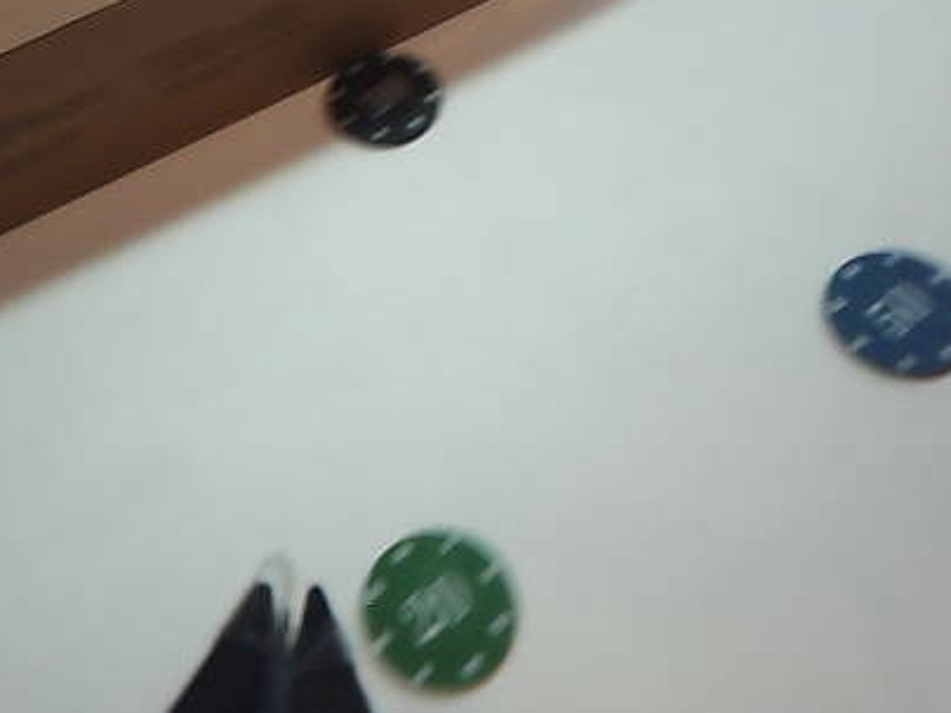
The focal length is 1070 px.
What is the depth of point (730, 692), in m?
0.248
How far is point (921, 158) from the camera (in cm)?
32.0
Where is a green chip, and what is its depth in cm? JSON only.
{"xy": [439, 598], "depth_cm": 26.6}
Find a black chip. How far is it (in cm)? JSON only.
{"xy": [384, 95], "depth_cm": 35.6}
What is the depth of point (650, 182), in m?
0.327
